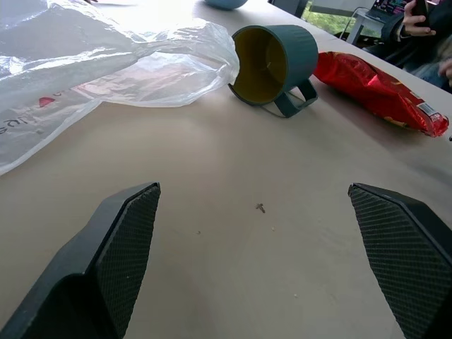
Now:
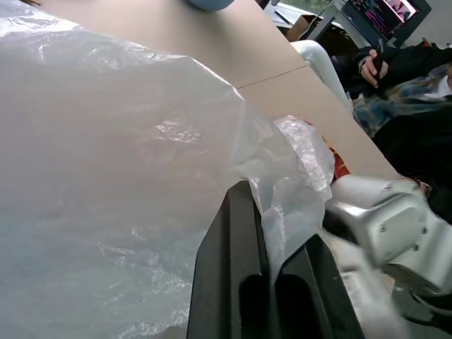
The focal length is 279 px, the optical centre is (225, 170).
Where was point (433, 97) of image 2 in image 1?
out of view
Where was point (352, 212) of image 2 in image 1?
out of view
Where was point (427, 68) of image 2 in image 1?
out of view
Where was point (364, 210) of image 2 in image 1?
out of view
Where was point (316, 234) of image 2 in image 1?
on the gripper
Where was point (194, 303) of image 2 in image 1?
on the gripper
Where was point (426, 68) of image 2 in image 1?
out of view
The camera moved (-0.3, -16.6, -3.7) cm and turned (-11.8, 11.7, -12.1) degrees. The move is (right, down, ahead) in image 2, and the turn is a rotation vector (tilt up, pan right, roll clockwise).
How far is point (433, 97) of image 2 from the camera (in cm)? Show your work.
Match in image 1: out of view, so can't triangulate
Depth by eye: about 95.8 cm
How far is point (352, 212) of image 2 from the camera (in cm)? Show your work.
Match in image 1: out of view, so can't triangulate
Depth by eye: about 18.0 cm
